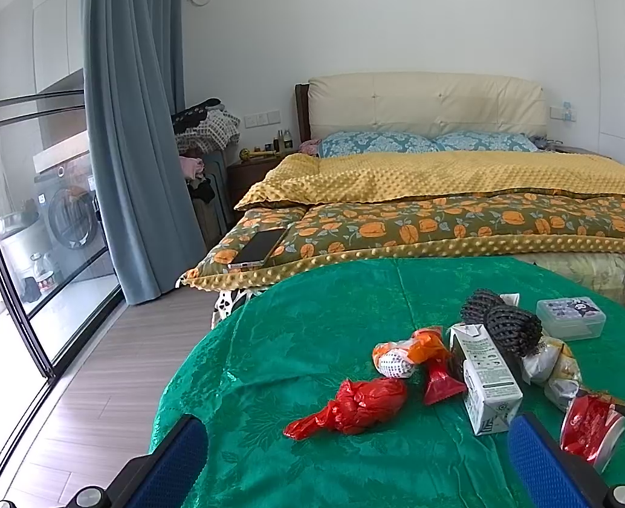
<question>Find the distance between the spot at pixel (474,372) and the camera.
Options: 0.16 m | 0.30 m | 0.05 m | 0.09 m</question>
<answer>0.30 m</answer>
<question>Which of these is closer to the viewer: the spot at pixel (293,66) or the spot at pixel (158,386)?
Options: the spot at pixel (158,386) | the spot at pixel (293,66)</question>
<answer>the spot at pixel (158,386)</answer>
<question>Can you tell how far the spot at pixel (210,207) is from the camera?
Options: 2.19 m | 0.83 m | 1.35 m</question>
<answer>2.19 m</answer>
<question>depth of the spot at pixel (550,68)
Options: 2.12 m | 1.17 m</question>
<answer>2.12 m</answer>
<question>Looking at this photo, what's the depth of the spot at pixel (623,129)?
Options: 3.68 m | 7.00 m | 1.93 m</question>
<answer>1.93 m</answer>
